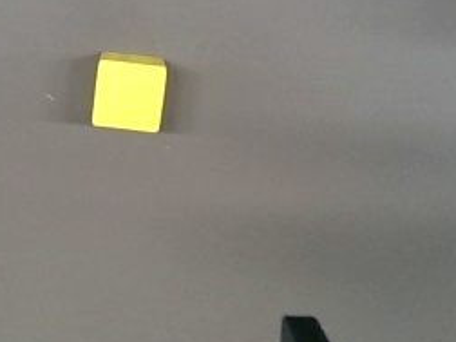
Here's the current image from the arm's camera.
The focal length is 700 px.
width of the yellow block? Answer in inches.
approximately 1.9 in
